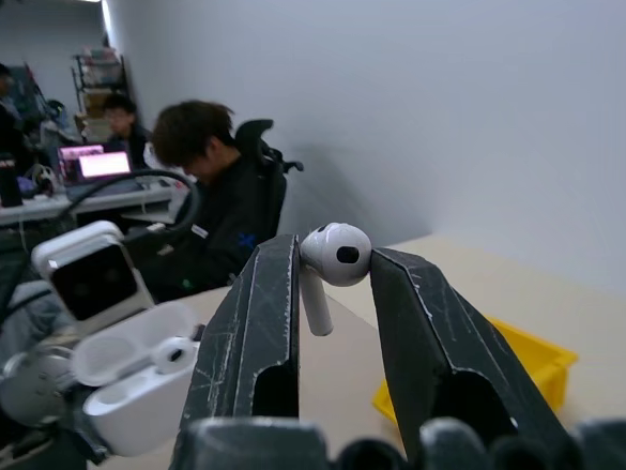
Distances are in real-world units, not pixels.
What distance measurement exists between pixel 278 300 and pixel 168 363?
4.40 inches

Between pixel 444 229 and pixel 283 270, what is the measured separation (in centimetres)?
87.9

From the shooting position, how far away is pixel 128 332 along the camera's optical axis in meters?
0.215

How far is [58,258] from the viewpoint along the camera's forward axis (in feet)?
0.721

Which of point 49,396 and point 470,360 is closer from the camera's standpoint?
point 470,360

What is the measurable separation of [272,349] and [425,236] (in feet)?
3.076

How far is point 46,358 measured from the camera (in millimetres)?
286

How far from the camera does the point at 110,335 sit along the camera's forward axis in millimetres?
211

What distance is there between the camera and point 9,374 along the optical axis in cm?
28.8

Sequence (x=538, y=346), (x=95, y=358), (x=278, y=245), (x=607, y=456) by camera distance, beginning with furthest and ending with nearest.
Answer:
(x=538, y=346) → (x=95, y=358) → (x=278, y=245) → (x=607, y=456)

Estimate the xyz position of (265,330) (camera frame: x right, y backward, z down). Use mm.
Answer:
(-7, -63, 14)

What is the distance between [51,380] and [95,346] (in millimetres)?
119

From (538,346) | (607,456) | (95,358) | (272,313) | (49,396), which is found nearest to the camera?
(607,456)

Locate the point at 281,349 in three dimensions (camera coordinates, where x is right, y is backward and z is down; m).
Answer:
(-0.004, -0.060, 0.016)

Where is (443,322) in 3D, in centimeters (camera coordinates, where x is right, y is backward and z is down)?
(2.1, -6.7, 1.4)

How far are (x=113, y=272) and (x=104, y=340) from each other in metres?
0.040

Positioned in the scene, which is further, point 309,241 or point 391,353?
point 309,241

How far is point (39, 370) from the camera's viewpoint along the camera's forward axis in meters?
0.288

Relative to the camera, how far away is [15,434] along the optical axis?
30.6cm

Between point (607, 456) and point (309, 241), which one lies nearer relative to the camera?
point (607, 456)

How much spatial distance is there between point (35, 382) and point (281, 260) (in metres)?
0.296

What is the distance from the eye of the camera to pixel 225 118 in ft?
3.876

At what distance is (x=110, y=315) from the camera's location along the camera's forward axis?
0.771 feet
